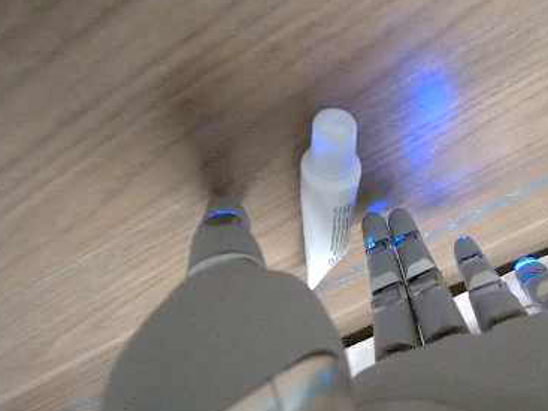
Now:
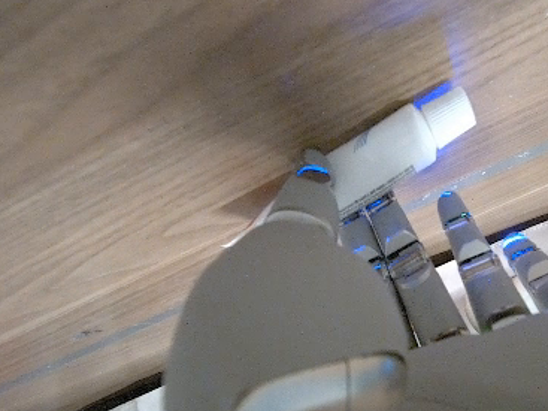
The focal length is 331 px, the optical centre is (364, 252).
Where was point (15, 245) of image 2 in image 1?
[78, 289]
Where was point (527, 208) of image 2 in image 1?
[534, 240]
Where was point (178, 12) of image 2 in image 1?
[211, 115]
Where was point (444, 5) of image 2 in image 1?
[414, 88]
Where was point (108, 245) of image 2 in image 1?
[149, 288]
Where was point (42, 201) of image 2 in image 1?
[102, 253]
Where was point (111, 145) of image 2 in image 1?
[157, 208]
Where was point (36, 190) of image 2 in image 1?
[99, 245]
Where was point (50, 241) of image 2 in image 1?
[104, 285]
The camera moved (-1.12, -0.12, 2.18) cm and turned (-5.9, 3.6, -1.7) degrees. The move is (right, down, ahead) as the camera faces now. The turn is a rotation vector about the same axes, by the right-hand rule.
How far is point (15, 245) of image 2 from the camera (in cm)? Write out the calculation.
In image 1: (78, 289)
Lens distortion: small
Corrected for the turn = (78, 289) rotated by (5.9, -3.6, 1.7) degrees = (41, 247)
Shift in x = 41 - 15 = 26 px
Pixels from centre = 41 - 364 = -323 px
Depth = (focal length * move right - pixels from centre * move ahead) / shift = (331 * (-1.12) - (-323) * 2.18) / 26 = (-370.72 - (-704.14)) / 26 = 333.42 / 26 = 12.8 cm
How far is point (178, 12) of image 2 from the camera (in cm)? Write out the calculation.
In image 1: (211, 115)
Lens distortion: small, but non-square pixels can throw off triangulation
Estimated depth ≈ 8.0 cm
